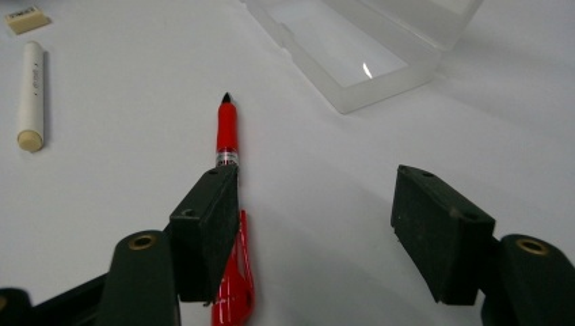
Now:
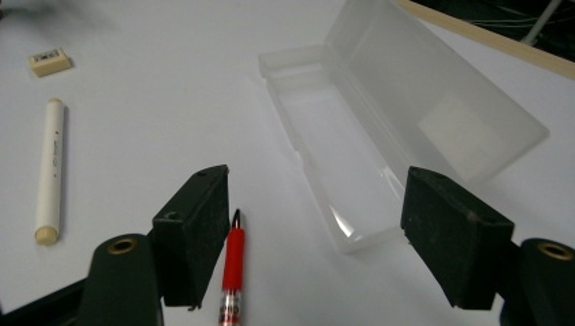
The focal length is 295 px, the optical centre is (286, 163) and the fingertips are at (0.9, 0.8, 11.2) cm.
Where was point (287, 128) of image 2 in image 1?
[271, 30]
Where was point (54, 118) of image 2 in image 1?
[33, 54]
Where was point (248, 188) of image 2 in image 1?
[237, 80]
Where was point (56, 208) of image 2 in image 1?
[38, 119]
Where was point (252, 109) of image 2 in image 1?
[235, 25]
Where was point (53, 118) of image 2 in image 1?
[31, 54]
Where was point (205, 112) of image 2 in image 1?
[186, 35]
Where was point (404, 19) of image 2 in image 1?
out of view
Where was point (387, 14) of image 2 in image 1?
out of view
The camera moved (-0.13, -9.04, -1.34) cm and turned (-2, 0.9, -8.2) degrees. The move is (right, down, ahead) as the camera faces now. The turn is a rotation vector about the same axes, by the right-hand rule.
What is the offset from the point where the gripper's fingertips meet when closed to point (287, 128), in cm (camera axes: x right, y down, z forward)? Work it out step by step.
In image 1: (271, 30)
Lens distortion: small
With the camera's turn undone = (271, 30) rotated by (2, -0.9, 8.2) degrees = (286, 16)
Shift in y = 16 - 128 = -112 px
Pixels from centre = 16 - 163 = -147 px
Depth = (focal length × move down - pixels from centre × move ahead) / shift = (295 × (-9.04) - (-147) × (-1.34)) / (-112) = (-2666.8 - 196.98) / (-112) = -2863.78 / (-112) = 25.6 cm
Right of the camera = (x - centre x) × depth / focal length = (287 - 286) × 25.6 / 295 = 0.1 cm
Down from the camera = (y - centre y) × depth / focal length = (128 - 163) × 25.6 / 295 = -3.0 cm
Offset = (right, down, depth) - fingertips = (0.1, -3.0, 25.6) - (0.9, 0.8, 11.2) = (-0.8, -3.8, 14.4) cm
Between the fingers? no
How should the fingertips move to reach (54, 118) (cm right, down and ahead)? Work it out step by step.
In image 1: (33, 54)
Lens distortion: small
With the camera's turn undone = (33, 54) rotated by (2, -0.9, 8.2) degrees = (40, 4)
Shift in y = 4 - 118 = -114 px
Pixels from centre = 4 - 163 = -159 px
Depth = (focal length × move down - pixels from centre × move ahead) / shift = (295 × (-9.04) - (-159) × (-1.34)) / (-114) = (-2666.8 - 213.06) / (-114) = -2879.86 / (-114) = 25.3 cm
Right of the camera ≈ -20.1 cm
Down from the camera ≈ -3.9 cm
Offset = (right, down, depth) - fingertips = (-20.1, -3.9, 25.3) - (0.9, 0.8, 11.2) = (-21.0, -4.7, 14.1) cm
Between the fingers? no
